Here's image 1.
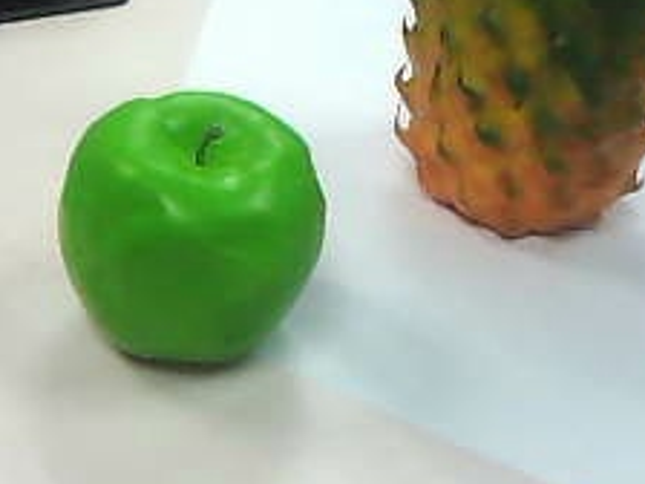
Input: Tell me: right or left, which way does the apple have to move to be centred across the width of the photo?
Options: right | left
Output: right
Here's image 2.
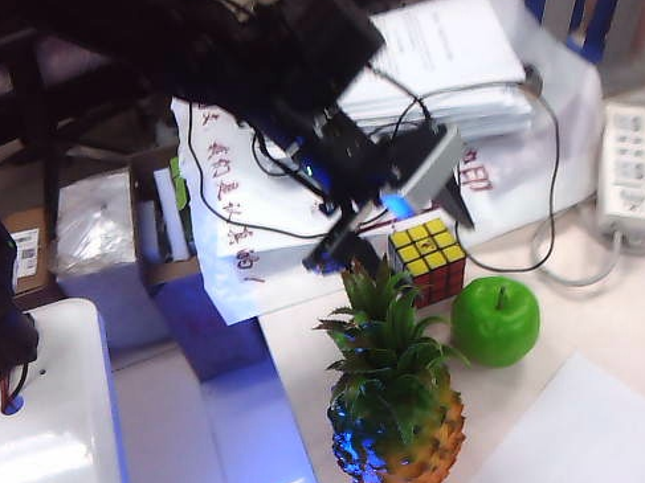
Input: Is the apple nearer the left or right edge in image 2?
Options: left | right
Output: right
